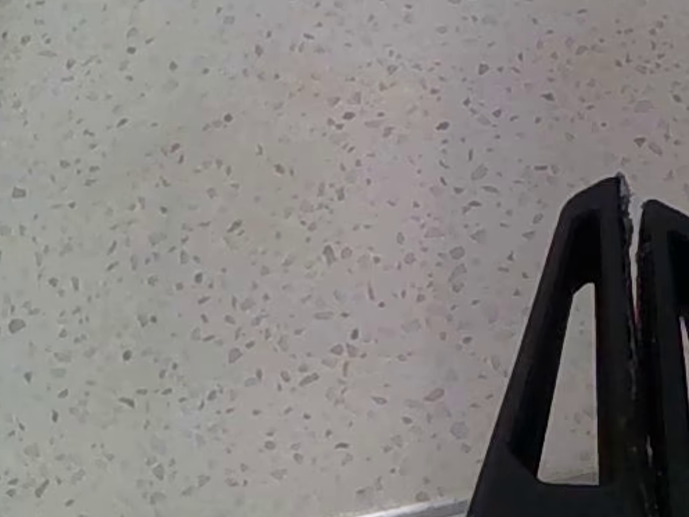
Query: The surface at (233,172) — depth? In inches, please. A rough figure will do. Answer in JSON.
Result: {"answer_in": 12}
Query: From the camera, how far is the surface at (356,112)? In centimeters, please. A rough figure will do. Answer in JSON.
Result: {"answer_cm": 30}
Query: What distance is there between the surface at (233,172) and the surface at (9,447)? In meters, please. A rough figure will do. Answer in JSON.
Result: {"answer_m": 0.10}
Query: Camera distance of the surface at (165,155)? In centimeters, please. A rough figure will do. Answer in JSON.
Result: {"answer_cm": 31}
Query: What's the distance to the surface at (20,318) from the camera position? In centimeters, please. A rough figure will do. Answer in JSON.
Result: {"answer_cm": 30}
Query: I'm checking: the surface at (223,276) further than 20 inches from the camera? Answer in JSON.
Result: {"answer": false}
